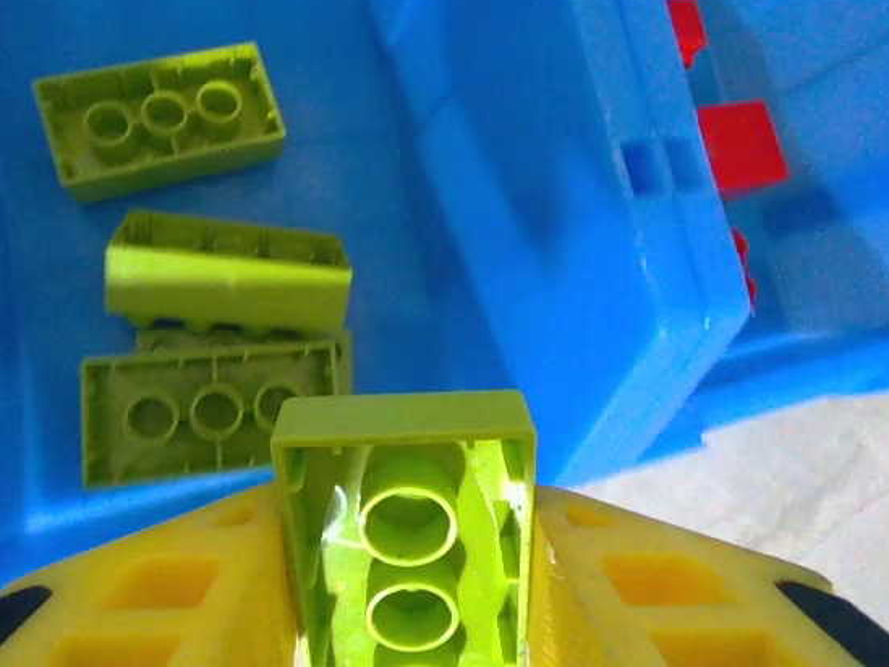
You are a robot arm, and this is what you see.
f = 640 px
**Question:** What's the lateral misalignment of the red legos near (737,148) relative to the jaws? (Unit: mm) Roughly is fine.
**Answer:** 123mm right

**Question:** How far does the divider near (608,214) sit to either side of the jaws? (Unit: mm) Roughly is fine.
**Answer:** 39mm right

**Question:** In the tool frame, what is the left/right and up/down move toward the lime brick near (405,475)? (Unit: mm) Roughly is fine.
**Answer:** 1mm left; 14mm up

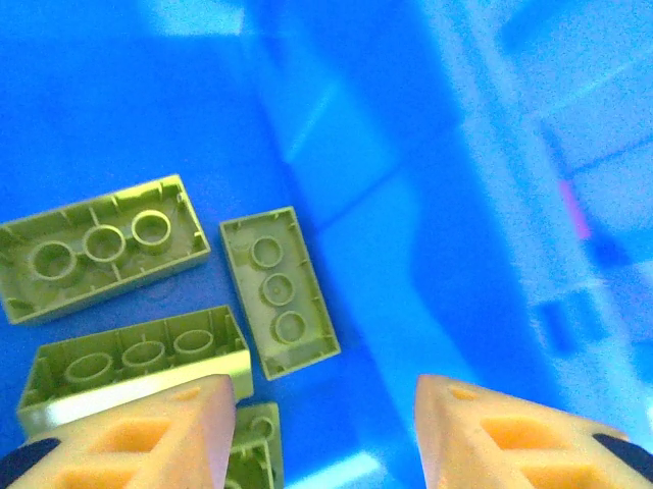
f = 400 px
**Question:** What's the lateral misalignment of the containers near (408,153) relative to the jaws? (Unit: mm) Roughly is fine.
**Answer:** 22mm right

